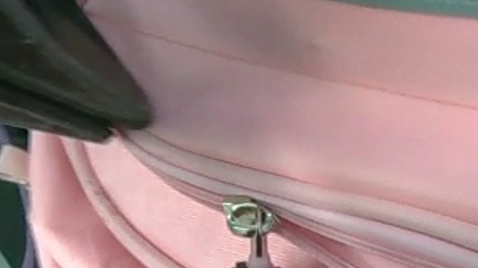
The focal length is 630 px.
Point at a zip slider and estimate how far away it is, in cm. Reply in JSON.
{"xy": [251, 221], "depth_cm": 13.9}
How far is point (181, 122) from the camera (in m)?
0.148
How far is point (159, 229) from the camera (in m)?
0.163
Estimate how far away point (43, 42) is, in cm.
11.5
